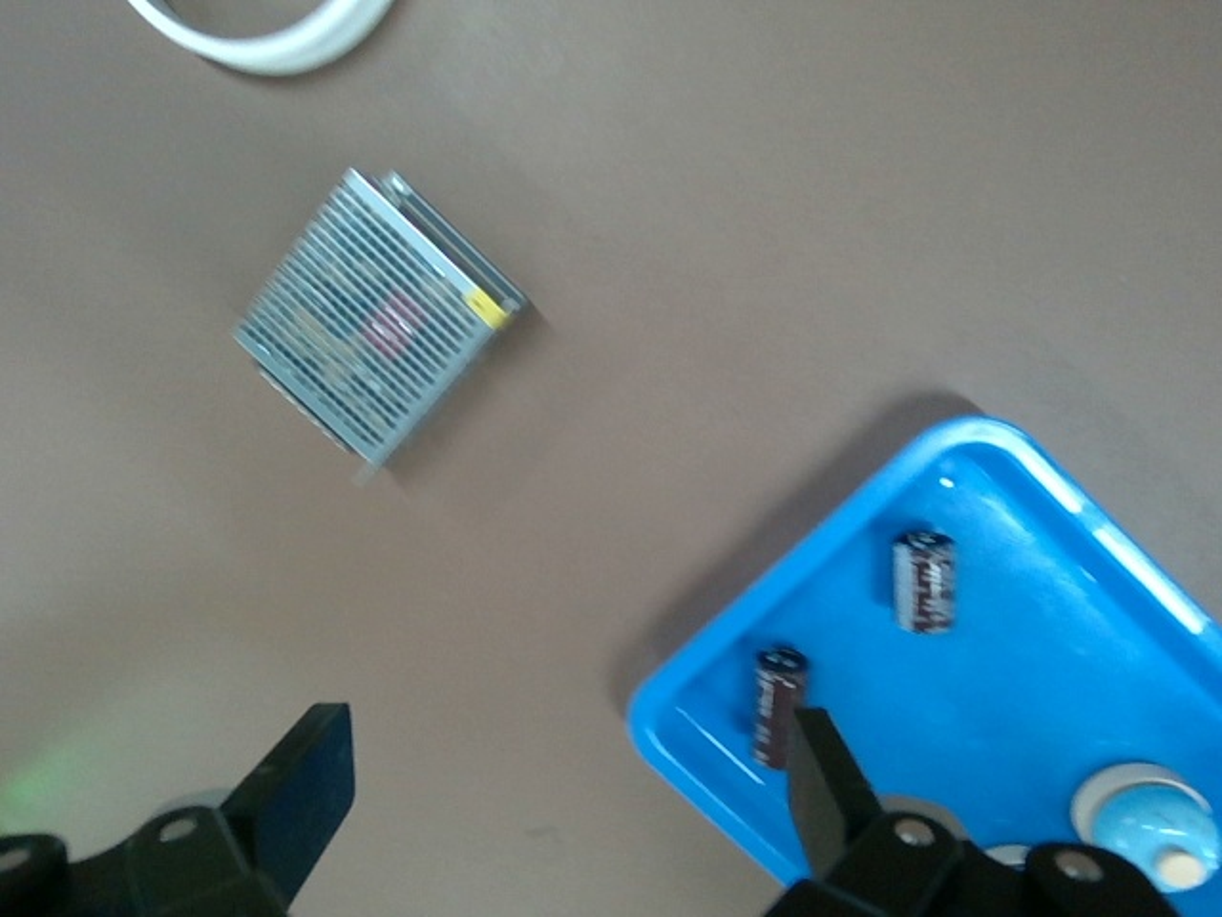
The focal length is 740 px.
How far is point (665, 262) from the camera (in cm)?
37.9
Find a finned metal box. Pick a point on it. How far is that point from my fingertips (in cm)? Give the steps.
Where the fingertips would meet: pixel (570, 746), depth ≈ 16.4 cm
Finned metal box: pixel (375, 314), depth ≈ 36.8 cm
Ahead = object depth - fingertip depth = 36.8 - 16.4 = 20.4 cm
Right of the fingertips ≈ -11.0 cm
Down from the fingertips ≈ -13.8 cm
Distance = √(ahead² + right² + down²) = √(20.4² + (-11.0)² + (-13.8)²) = 27.0 cm
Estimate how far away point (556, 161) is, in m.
0.375
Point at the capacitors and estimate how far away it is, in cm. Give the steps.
Pixel: (925, 581)
Edge pixels: (924, 532), (924, 633)
Span in the image = 633 - 532 = 101 px
Real span ≈ 5.1 cm
Distance = focal length · real span / span in the image = 740 · 5.1 / 101 = 37.4 cm
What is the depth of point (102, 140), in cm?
40.3
